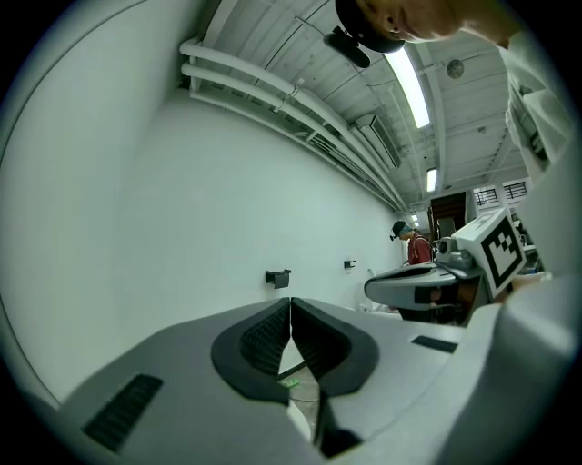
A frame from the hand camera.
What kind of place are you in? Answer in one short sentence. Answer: You are indoors in a room with plain pale walls and exposed pipes near the ceiling.
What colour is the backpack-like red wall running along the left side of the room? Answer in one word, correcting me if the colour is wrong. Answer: White
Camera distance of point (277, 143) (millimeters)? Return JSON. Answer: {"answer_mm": 1293}
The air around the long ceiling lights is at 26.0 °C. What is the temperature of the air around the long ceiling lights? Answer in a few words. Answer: 26.0 °C
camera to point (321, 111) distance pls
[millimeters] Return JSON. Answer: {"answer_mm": 1009}
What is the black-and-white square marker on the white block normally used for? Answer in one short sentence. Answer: It is normally used to let a camera track an object's position and orientation.
